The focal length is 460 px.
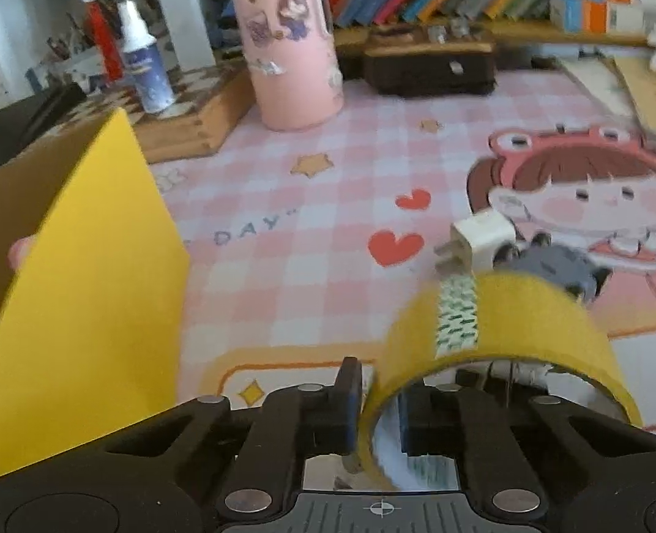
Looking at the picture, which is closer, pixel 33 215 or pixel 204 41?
pixel 33 215

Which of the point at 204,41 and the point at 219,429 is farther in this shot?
the point at 204,41

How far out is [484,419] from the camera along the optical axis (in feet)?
0.272

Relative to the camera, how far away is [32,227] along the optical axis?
26.1 cm

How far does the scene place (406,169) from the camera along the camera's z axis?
0.335 metres

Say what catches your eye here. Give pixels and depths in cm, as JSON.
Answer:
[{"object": "yellow tape roll", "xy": [505, 331], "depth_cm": 10.7}, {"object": "open yellow box", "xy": [76, 276], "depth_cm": 16.1}]

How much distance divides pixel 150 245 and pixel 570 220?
0.832 feet

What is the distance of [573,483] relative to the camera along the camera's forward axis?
0.202 feet

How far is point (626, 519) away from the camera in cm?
4.7

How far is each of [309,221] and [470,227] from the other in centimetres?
11.8

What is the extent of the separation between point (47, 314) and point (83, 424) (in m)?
0.040

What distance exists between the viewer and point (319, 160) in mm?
368

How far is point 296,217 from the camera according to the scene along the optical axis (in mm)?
317

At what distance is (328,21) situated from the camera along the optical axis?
366 millimetres

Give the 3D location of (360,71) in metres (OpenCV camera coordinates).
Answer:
(0.032, -0.215, 0.474)

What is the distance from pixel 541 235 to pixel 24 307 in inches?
8.58

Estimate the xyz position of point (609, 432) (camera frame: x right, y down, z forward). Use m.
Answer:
(0.052, 0.032, 0.071)

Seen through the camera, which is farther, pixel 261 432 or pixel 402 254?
pixel 402 254
